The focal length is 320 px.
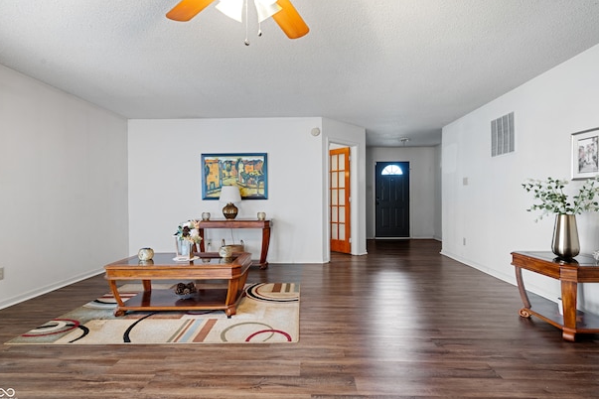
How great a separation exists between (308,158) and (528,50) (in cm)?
333

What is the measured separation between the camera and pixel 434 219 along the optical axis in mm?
8431

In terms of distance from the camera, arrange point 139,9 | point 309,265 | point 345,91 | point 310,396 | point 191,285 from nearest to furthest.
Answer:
point 310,396 < point 139,9 < point 191,285 < point 345,91 < point 309,265

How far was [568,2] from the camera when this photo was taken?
2.13 meters

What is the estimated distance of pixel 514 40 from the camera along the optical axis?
2.66 metres

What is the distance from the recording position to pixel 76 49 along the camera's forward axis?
9.43 feet

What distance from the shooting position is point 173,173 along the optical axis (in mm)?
5576

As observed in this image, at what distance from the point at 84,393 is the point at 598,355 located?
10.8 feet

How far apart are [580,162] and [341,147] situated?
3969 mm

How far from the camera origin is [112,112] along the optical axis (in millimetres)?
5123

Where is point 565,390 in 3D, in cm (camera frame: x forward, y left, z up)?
(181, -151, -109)

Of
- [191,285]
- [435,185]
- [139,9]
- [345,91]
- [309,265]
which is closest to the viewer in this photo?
[139,9]

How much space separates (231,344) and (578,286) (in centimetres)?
323

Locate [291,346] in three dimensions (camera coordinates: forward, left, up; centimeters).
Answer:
(237, 6, -108)

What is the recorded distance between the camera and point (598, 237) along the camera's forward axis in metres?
2.83

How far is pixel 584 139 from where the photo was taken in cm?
293

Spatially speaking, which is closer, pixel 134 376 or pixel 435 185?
pixel 134 376

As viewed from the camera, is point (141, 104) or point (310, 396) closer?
point (310, 396)

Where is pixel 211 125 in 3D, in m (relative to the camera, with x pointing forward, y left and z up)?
(5.56, 1.53, 1.28)

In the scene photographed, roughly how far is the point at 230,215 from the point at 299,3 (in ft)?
11.8

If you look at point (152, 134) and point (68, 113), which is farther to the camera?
point (152, 134)

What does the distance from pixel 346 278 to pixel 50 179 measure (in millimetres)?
3884

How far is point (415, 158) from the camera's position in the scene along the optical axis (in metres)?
8.56
